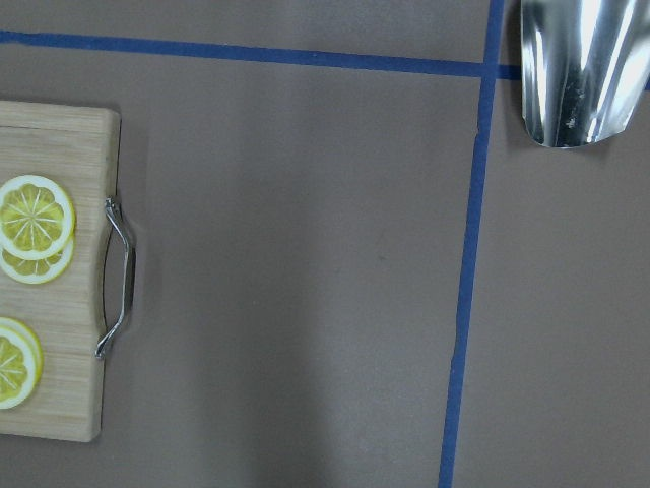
distance camera the point at (x=577, y=145)
I need it in metres. Answer in JSON.
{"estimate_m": 0.316}
Distance of the metal scoop seen at (x=573, y=65) from the lens, in metres? Answer in JSON.
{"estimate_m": 0.305}
Where along the depth axis is the point at (x=499, y=264), counting from the camera, in metres? Answer in JSON.
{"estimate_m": 0.330}
does the point at (x=459, y=365) exceed 0.6 m in distance from the camera
Answer in JSON.
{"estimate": false}
Camera distance of the point at (x=506, y=142), in metres? Answer in JSON.
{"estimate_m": 0.325}
For this image, determine the depth of the point at (x=272, y=397). I need it in metres. Answer in JSON.
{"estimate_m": 0.342}
